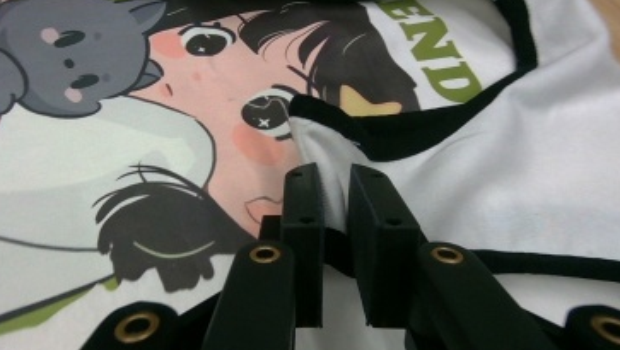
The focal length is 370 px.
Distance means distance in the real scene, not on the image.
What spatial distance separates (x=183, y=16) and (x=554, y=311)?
17.2 cm

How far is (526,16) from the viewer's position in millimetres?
182

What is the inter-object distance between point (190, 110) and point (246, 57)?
0.036 meters

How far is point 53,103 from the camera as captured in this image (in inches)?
5.15

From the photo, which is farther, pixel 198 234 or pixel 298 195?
pixel 198 234

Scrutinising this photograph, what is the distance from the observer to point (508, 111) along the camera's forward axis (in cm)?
14.4

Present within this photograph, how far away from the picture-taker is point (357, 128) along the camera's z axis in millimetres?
131

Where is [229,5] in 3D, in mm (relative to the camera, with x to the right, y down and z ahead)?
(-37, -78, 169)

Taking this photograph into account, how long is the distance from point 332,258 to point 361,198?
0.018m

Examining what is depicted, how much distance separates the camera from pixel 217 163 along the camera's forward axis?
0.128 m

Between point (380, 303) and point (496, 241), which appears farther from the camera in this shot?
point (496, 241)

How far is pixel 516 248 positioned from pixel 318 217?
0.229ft

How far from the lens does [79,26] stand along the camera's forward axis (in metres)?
0.151

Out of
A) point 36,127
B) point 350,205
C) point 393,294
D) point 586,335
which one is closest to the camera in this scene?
point 586,335

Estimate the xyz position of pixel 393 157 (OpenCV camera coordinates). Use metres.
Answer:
(0.028, -0.006, 0.126)

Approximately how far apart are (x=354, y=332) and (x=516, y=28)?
17.2 cm

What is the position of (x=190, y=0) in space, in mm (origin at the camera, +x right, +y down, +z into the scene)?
(-55, -80, 167)

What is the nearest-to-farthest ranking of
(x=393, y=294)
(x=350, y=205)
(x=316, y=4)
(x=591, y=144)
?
(x=393, y=294) → (x=350, y=205) → (x=591, y=144) → (x=316, y=4)

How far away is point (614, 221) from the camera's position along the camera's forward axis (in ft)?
0.417

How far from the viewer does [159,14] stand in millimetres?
160

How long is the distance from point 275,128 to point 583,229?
0.355 feet

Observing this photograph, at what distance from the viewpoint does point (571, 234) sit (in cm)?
12.0

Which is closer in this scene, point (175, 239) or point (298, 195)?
point (298, 195)
